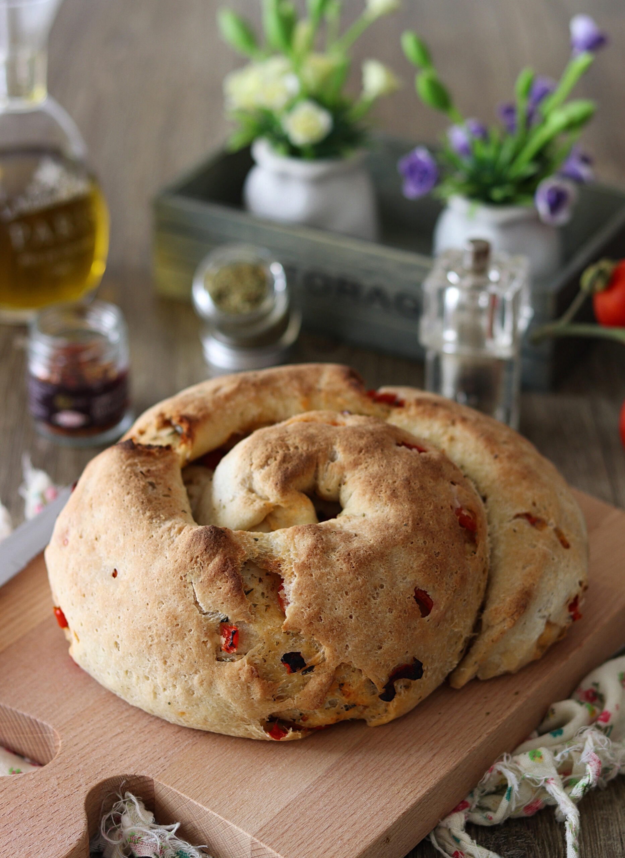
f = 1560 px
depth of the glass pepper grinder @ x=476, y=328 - 930 mm.
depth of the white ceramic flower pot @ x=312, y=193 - 1058 mm.
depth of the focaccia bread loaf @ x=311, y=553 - 716 mm.
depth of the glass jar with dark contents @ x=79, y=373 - 940 mm.
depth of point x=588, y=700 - 776 mm.
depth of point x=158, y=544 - 724 mm.
